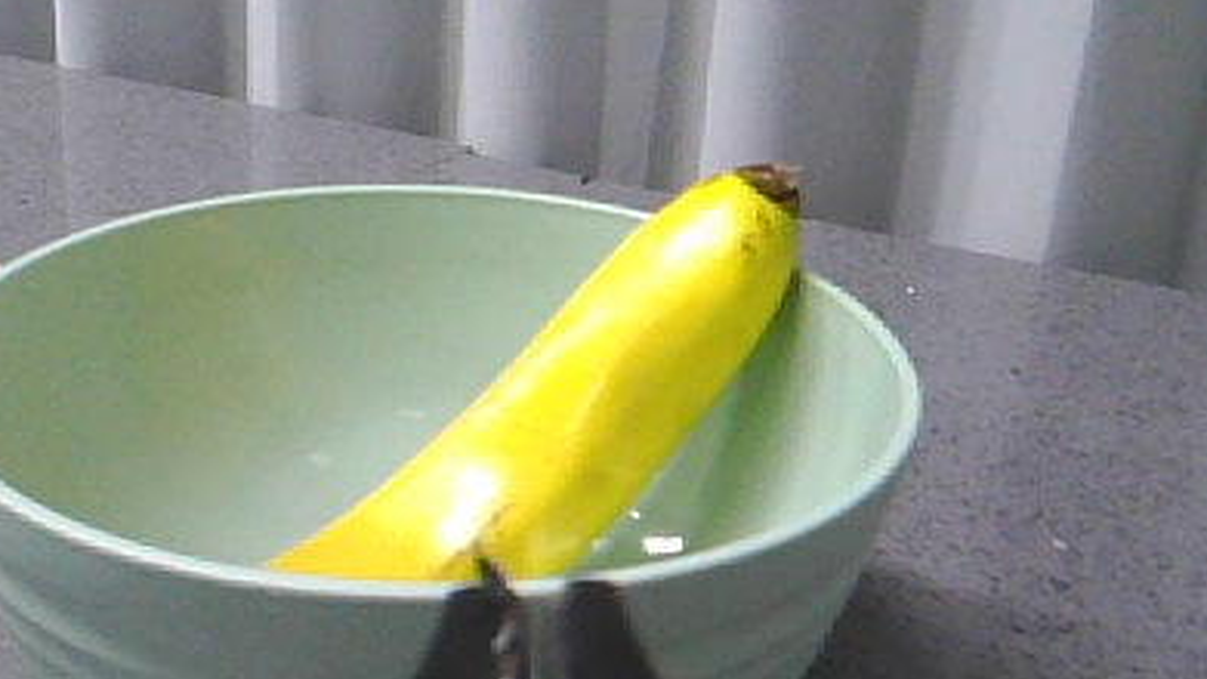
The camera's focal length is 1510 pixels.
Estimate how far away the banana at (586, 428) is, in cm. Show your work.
Physical span: about 4.1 cm
Endpoints: (519, 355), (640, 487)
Span in the image = sqrt((640 - 519)^2 + (487 - 355)^2) = 179 px
Distance from the camera = focal length * physical span / span in the image = 1510 * 4.1 / 179 = 34.6 cm
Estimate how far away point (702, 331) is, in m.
0.339
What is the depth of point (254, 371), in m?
0.393
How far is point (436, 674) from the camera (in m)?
0.097
